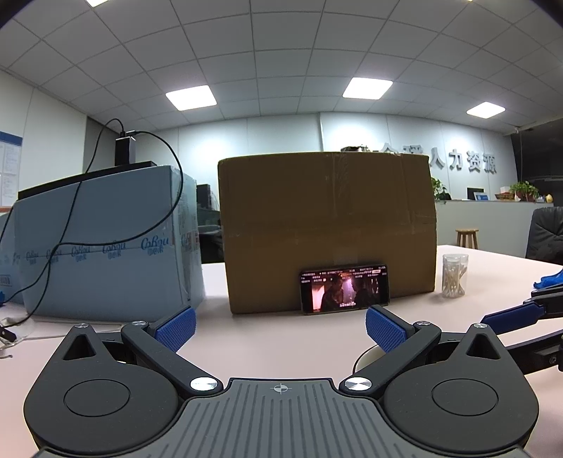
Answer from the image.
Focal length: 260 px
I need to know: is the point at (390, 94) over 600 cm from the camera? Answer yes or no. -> no
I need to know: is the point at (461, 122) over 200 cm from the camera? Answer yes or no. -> yes
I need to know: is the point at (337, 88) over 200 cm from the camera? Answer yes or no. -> yes
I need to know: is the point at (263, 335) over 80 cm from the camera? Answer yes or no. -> no
